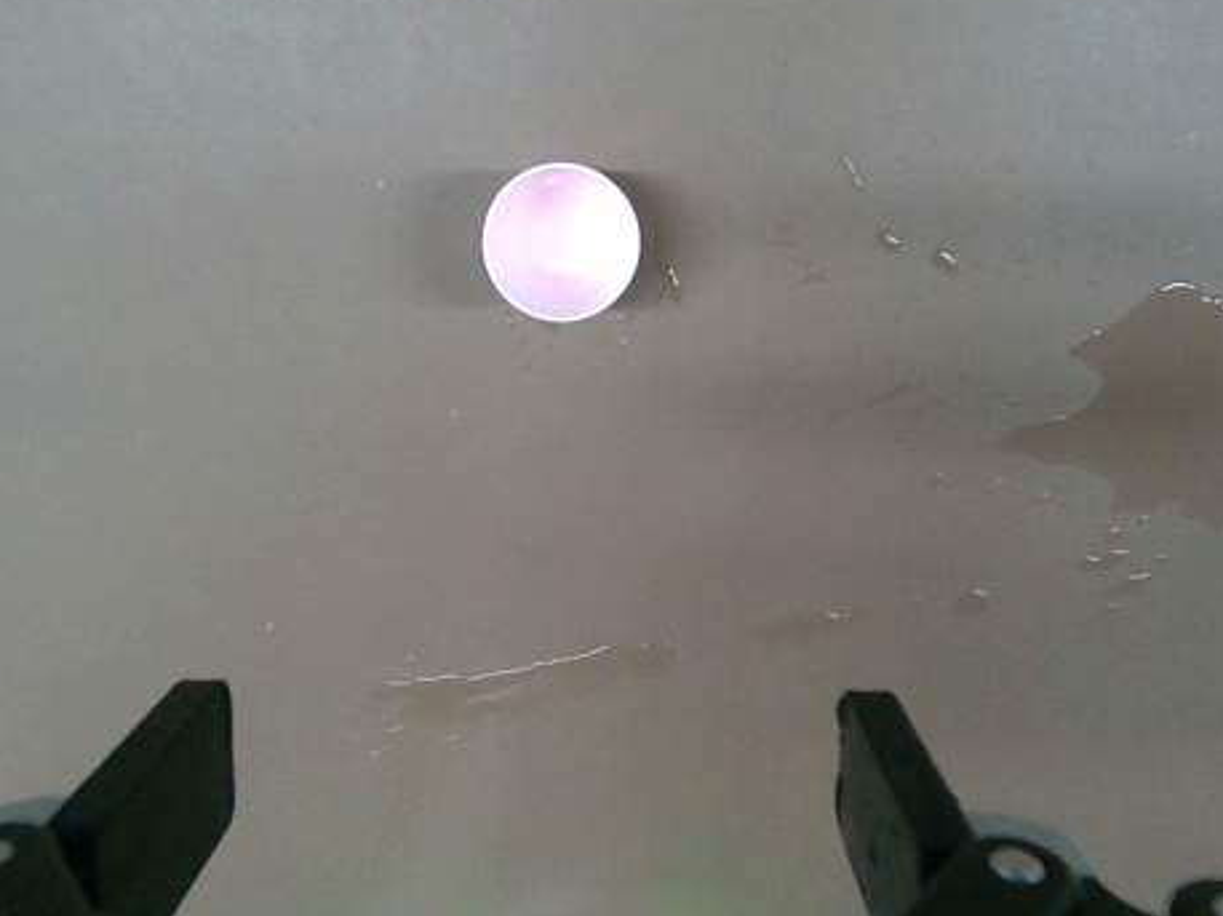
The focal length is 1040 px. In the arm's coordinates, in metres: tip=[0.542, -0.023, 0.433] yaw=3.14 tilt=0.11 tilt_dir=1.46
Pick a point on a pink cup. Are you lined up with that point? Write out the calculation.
Pink cup: at (562, 239)
Spot straight below the gripper: (594, 310)
Gap right in the picture ≈ -0.016 m
Gap up in the picture ≈ 0.044 m
Picture right, in the arm's axes = (cos(yaw), sin(yaw)) = (cos(3.14), sin(3.14)) = (-1.000, 0.002)
Picture up, in the arm's axes = (-sin(yaw), cos(yaw)) = (-0.002, -1.000)
Move = gap right × picture right + gap up × picture up = -0.016 × (-1.000, 0.002) + 0.044 × (-0.002, -1.000) = (0.016, -0.044) m
New position = tip + move = (0.542, -0.023) + (0.016, -0.044) = (0.558, -0.067) m
Distance to move = √(0.016² + (-0.044)²) = 0.047 m
Lined up (within 0.02 m)? 0.047 ≥ 0.02, so no
